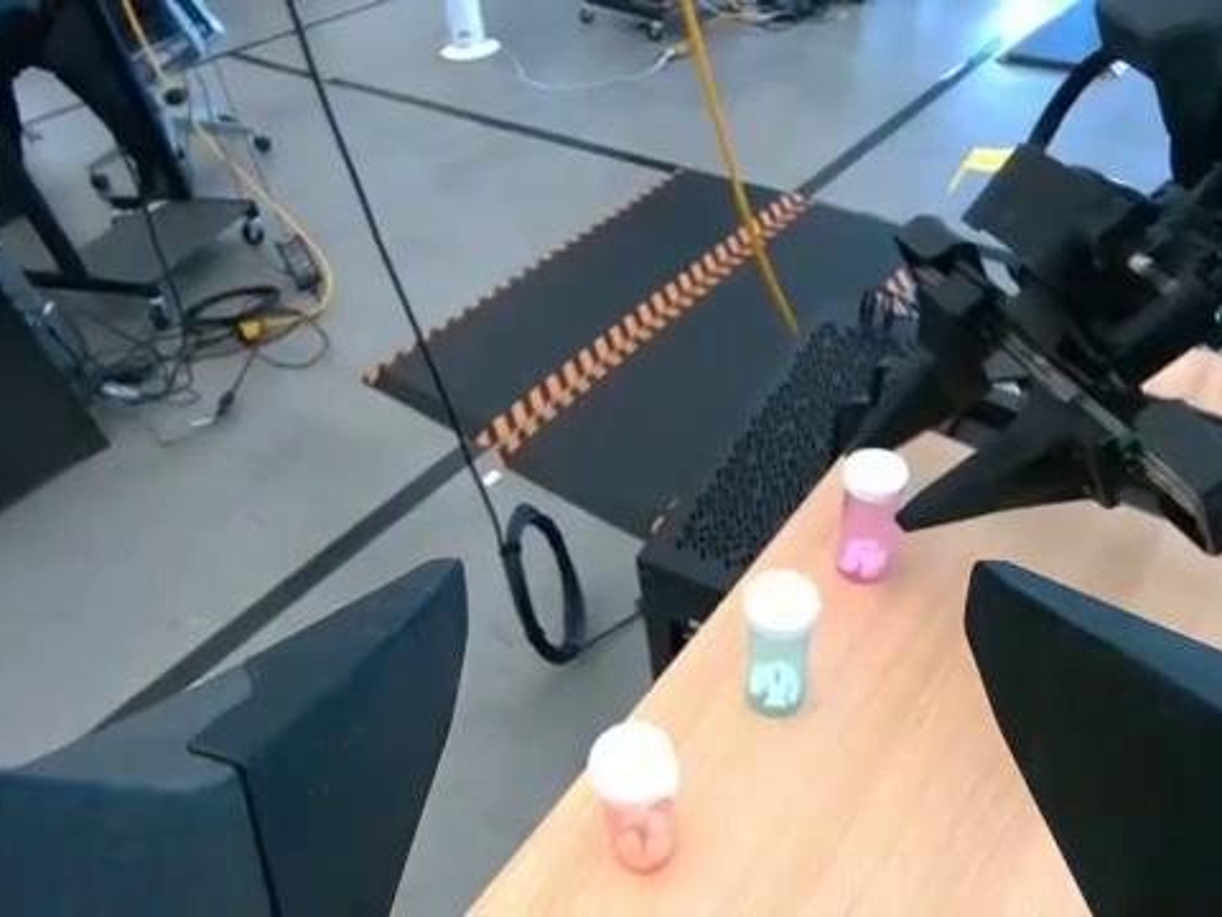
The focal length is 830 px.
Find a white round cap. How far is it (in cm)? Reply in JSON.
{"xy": [630, 755], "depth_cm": 25.4}
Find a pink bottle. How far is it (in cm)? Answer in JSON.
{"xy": [874, 469], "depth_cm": 34.4}
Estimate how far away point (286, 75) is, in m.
4.033
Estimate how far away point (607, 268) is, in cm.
248.9
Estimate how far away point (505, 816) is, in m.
1.320
